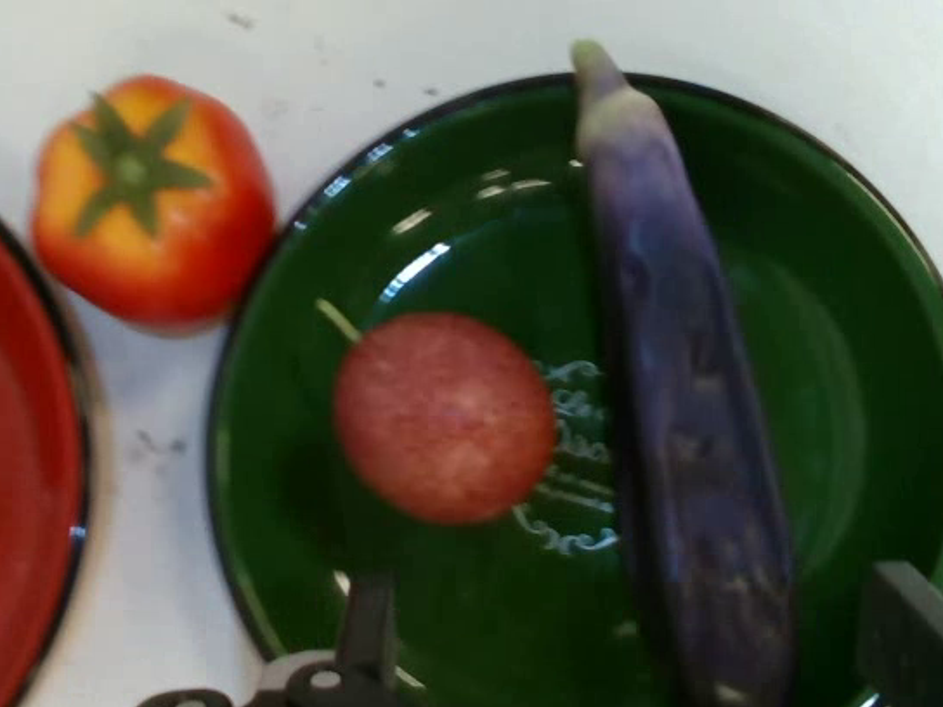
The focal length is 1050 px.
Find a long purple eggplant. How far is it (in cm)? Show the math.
Pixel: (687, 399)
Endpoints: (612, 396), (749, 367)
Apparent size = sqrt((749 - 612)^2 + (396 - 367)^2) = 140 px
Real size: about 4.2 cm
Depth = focal length * real size / apparent size = 1050 * 4.2 / 140 = 31.5 cm
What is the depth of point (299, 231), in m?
0.32
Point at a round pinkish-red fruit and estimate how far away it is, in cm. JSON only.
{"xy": [444, 418], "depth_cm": 28.9}
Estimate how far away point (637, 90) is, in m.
0.32
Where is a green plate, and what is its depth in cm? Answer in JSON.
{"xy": [845, 347], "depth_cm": 33.0}
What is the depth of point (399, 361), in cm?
29.3
